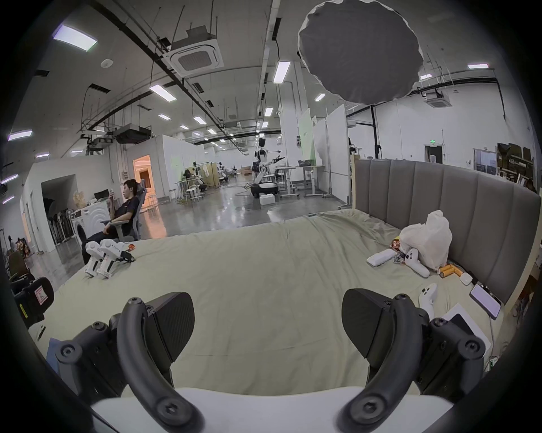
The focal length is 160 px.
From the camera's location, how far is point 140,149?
514.7 cm

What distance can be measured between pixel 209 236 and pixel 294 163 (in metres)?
5.177

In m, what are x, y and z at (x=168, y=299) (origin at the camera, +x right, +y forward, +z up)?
(-0.059, 0.072, -0.048)

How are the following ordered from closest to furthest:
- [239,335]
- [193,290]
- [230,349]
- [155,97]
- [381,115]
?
[230,349], [239,335], [193,290], [155,97], [381,115]

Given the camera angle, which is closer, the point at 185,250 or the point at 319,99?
the point at 185,250

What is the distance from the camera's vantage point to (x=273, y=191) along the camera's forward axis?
13.018ft

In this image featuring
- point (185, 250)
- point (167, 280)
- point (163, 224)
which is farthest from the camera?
point (163, 224)

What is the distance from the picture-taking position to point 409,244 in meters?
0.449

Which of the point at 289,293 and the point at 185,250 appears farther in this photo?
the point at 185,250

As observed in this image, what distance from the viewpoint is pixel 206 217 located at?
126.95 inches

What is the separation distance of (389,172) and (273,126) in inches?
283.04

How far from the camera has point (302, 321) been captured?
335 millimetres

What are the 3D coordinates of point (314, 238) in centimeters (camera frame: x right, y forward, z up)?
(20.2, 73.7, -10.3)

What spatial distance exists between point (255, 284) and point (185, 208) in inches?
183.59

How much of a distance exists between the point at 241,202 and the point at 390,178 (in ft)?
11.918

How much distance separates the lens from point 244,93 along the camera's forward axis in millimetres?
5632

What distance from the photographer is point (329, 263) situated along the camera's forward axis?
54.1cm

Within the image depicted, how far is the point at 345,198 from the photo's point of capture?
2721mm

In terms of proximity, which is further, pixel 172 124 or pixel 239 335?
pixel 172 124

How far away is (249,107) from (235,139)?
5.994 feet

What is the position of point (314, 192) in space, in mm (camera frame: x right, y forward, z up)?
(1037, 3780, 599)

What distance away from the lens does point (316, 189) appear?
428.5cm

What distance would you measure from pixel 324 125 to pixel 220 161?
16.478 feet
